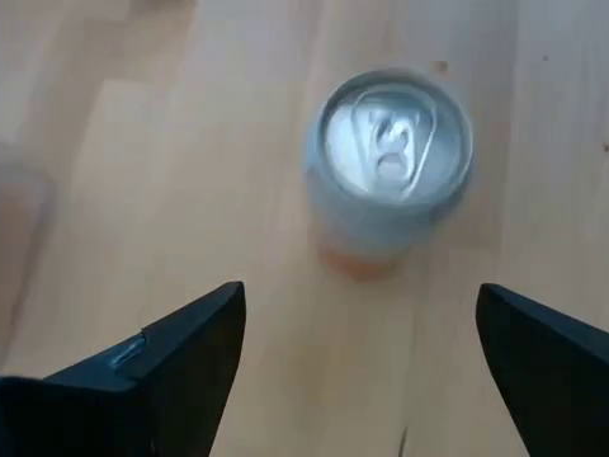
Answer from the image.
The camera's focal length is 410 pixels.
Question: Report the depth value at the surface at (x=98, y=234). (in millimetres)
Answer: It's roughly 251 mm from the lens.

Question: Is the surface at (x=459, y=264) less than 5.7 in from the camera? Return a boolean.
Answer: False

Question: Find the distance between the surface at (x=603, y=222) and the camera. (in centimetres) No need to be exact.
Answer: Roughly 25 cm.

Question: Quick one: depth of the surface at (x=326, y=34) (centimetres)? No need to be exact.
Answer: Around 28 cm.

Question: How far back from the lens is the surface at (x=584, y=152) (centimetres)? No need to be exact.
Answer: About 26 cm.

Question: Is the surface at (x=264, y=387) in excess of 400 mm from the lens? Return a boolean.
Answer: False

